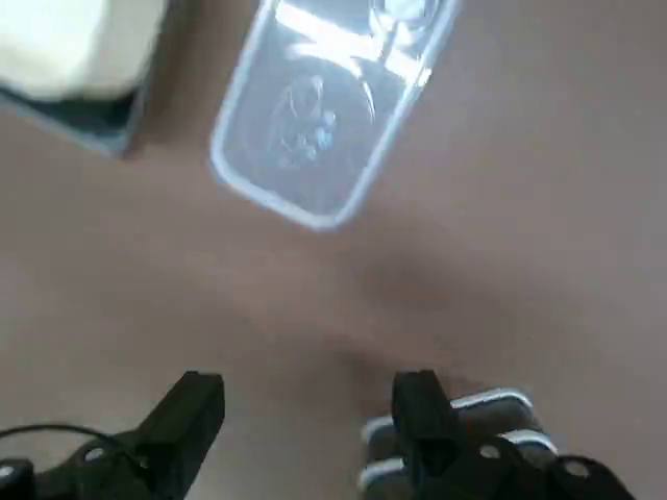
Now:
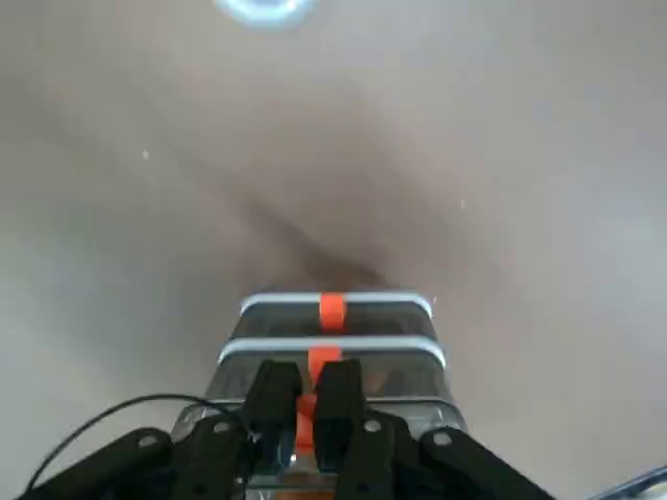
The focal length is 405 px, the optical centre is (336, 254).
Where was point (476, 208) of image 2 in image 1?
[534, 304]
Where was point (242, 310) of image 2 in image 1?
[365, 437]
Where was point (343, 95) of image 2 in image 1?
[399, 253]
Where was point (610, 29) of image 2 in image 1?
[584, 151]
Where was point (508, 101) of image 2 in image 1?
[526, 220]
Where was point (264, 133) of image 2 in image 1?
[349, 295]
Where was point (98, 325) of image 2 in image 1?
[252, 475]
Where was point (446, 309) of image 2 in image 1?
[542, 395]
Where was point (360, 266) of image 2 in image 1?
[452, 375]
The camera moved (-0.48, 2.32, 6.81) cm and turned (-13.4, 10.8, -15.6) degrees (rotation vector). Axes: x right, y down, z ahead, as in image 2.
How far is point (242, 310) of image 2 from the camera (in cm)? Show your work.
In image 1: (365, 437)
Lens distortion: small
Corrected for the turn = (365, 437) rotated by (13.4, -10.8, 15.6) degrees = (255, 326)
Parallax in y = 326 - 310 = 16 px
Pixels from centre = 326 - 254 = 72 px
Depth = (focal length * move down - pixels from centre * move ahead) / parallax = (405 * 2.32 - 72 * 6.81) / 16 = (939.6 - 490.32) / 16 = 449.28 / 16 = 28.1 cm
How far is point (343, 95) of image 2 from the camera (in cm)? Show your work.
In image 1: (399, 253)
Lens distortion: small
Corrected for the turn = (399, 253) rotated by (13.4, -10.8, 15.6) degrees = (334, 165)
Parallax in y = 165 - 95 = 70 px
Pixels from centre = 165 - 254 = -89 px
Depth = (focal length * move down - pixels from centre * move ahead) / parallax = (405 * 2.32 - (-89) * 6.81) / 70 = (939.6 - (-606.09)) / 70 = 1545.69 / 70 = 22.1 cm
